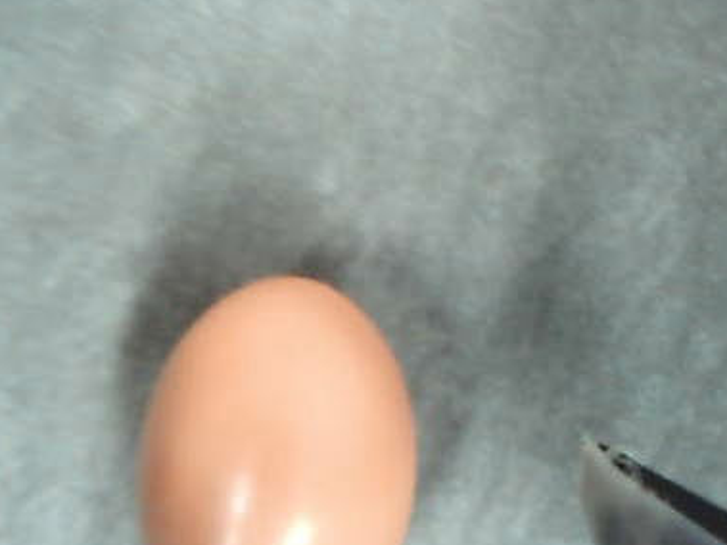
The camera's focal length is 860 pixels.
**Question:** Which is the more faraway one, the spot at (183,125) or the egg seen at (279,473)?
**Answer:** spot at (183,125)

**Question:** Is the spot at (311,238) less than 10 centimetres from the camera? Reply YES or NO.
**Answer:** NO.

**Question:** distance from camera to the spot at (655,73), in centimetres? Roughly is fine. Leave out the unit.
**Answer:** 16

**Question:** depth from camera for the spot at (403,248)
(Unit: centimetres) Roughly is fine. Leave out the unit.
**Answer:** 16

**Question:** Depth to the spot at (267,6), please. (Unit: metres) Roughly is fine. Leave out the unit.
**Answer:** 0.16

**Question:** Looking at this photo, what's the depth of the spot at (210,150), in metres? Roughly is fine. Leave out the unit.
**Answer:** 0.16

